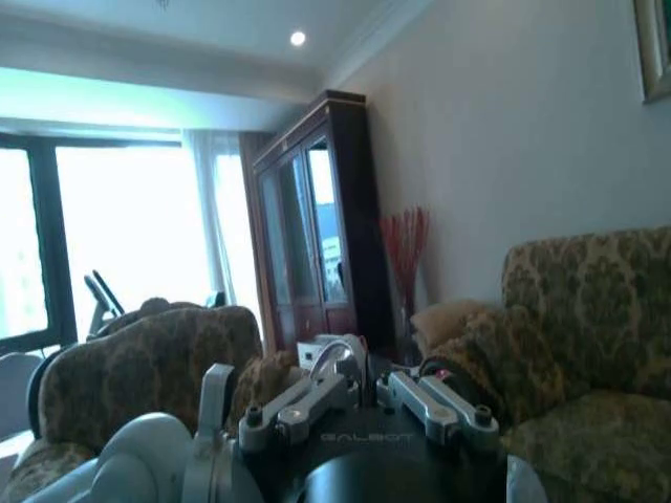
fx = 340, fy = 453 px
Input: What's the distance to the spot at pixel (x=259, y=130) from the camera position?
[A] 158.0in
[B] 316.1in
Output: A
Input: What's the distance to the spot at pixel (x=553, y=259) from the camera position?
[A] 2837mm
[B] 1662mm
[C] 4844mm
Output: B
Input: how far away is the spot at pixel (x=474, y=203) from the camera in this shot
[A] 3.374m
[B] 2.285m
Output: B
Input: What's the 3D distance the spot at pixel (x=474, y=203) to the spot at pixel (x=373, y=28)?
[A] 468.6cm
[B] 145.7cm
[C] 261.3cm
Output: B
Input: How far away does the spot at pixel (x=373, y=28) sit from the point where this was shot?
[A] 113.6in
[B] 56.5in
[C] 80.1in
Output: A
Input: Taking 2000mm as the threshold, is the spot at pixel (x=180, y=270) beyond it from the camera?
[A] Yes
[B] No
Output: A
